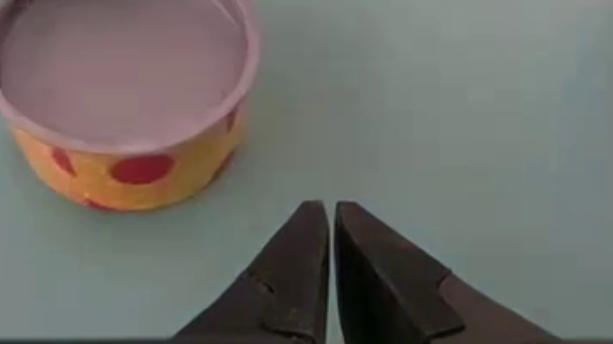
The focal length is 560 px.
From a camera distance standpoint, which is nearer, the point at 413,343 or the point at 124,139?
the point at 413,343

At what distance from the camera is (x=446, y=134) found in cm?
16.7

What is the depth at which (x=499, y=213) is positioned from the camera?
0.158 metres

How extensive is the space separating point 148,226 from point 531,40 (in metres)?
0.141

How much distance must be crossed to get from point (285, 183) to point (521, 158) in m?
0.072

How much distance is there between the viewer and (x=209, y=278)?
13.5cm

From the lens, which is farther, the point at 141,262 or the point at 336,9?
the point at 336,9

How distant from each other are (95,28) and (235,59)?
3.3 cm

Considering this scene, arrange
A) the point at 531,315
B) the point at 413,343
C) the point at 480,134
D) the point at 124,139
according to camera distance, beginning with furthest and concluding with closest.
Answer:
the point at 480,134, the point at 531,315, the point at 124,139, the point at 413,343

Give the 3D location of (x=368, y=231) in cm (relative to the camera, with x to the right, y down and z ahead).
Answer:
(1.0, 0.9, 9.1)

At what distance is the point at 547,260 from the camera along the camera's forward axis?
0.154 m

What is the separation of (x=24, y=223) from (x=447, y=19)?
0.473 feet

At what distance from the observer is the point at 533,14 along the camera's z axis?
0.197m

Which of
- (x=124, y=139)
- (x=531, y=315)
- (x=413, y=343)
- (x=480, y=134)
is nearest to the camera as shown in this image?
(x=413, y=343)

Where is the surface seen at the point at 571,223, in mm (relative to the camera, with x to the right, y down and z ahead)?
(74, 14, 161)

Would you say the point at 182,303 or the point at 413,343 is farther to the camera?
the point at 182,303

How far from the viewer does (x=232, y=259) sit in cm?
13.8

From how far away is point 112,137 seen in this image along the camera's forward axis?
115mm

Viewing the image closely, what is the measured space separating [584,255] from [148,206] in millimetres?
118

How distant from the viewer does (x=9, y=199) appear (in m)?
0.134

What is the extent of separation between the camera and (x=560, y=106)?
0.180 metres

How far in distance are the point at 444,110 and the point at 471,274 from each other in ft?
0.166

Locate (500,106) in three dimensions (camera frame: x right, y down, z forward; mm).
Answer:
(61, -21, 175)
